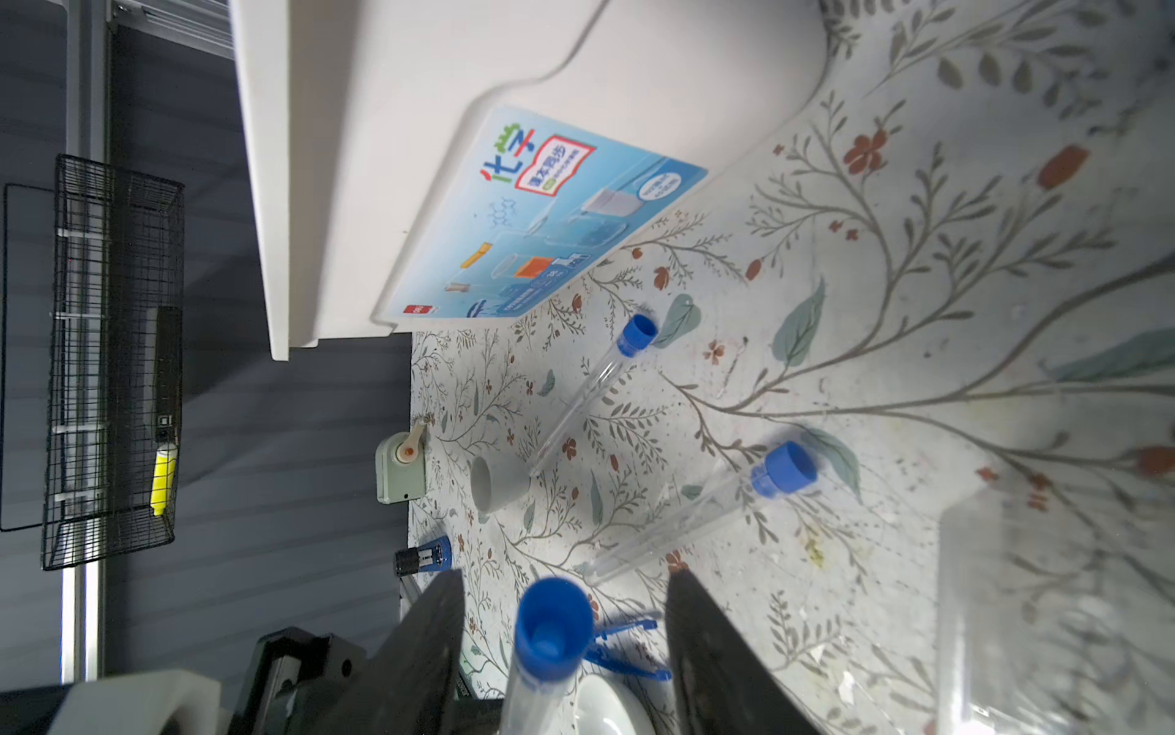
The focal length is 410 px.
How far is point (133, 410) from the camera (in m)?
0.519
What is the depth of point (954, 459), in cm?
12.0
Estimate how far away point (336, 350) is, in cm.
64.8
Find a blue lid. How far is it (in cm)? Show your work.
Location: (552, 629)
Edge pixels: (515, 627), (593, 632)
Size in pixels = sqrt((593 - 515)^2 + (632 - 627)^2) = 78 px
Actual size: about 1.5 cm
Depth = focal length * actual size / size in pixels = 410 * 1.5 / 78 = 7.9 cm
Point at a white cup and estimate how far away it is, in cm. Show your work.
Location: (499, 476)
Edge pixels: (471, 487), (529, 477)
Size in pixels = sqrt((529 - 471)^2 + (487 - 477)^2) = 59 px
Actual size: about 4.8 cm
Depth = focal length * actual size / size in pixels = 410 * 4.8 / 59 = 33.4 cm
